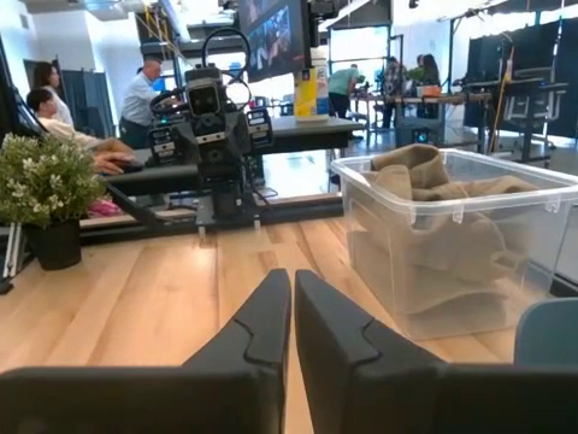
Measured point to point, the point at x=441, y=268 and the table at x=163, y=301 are 33.6 centimeters apart.
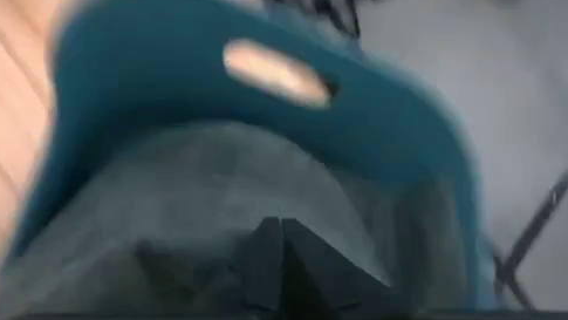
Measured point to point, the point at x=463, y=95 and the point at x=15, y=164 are 199.0 centimeters apart.
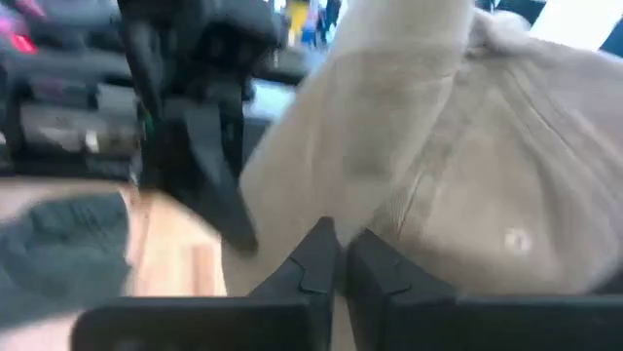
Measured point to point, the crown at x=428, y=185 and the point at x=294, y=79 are 77.0 centimeters apart.
